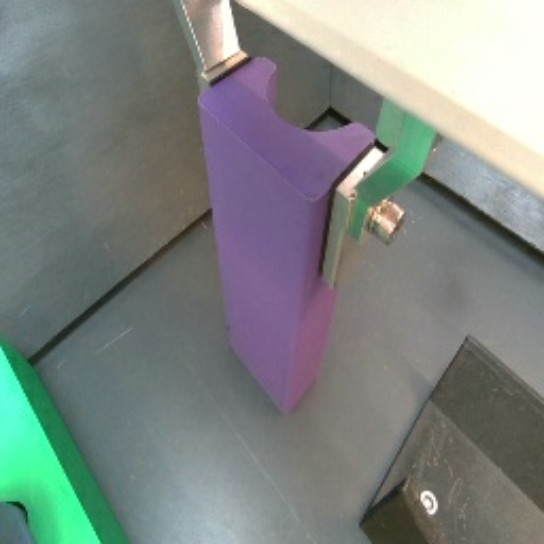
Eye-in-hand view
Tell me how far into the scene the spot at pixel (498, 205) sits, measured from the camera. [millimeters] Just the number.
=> 285
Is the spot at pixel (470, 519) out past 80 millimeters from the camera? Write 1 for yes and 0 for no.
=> 1
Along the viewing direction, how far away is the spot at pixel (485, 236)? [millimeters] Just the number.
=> 292
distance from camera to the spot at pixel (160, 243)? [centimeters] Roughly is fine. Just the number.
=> 28
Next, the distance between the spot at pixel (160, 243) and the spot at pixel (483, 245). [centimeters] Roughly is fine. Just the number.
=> 28
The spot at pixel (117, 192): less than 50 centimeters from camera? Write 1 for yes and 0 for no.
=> 1
